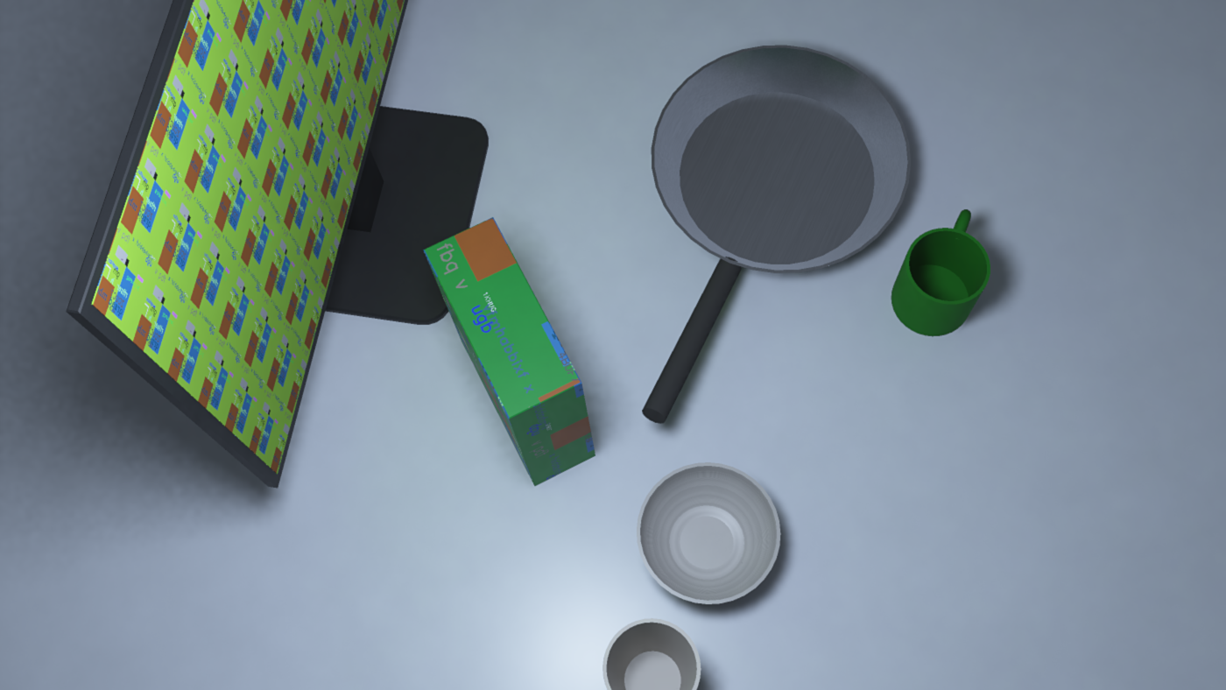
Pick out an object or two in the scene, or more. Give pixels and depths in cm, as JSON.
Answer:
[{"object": "monitor", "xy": [269, 209], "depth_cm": 92.7}, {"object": "pan", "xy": [772, 174], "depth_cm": 122.7}]

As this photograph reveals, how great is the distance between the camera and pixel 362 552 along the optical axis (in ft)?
3.663

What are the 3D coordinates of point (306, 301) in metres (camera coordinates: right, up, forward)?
(-0.248, 0.035, 1.036)

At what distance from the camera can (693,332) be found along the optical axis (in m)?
1.113

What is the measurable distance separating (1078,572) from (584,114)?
0.622m

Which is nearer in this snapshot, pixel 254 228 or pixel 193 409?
pixel 193 409

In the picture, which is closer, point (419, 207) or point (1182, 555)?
point (1182, 555)

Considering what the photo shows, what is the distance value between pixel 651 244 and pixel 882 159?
9.19 inches

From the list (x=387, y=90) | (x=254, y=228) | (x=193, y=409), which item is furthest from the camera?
(x=387, y=90)

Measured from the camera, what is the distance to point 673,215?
117.0 centimetres

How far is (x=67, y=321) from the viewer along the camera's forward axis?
1206 mm

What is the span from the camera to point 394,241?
3.974 ft

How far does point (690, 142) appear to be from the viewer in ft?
4.079

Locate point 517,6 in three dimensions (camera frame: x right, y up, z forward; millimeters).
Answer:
(-97, 347, 1312)

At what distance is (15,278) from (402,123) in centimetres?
39.7

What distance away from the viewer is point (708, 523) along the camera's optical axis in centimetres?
111.0

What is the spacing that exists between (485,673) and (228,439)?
0.312m

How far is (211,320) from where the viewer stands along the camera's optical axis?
2.803 feet
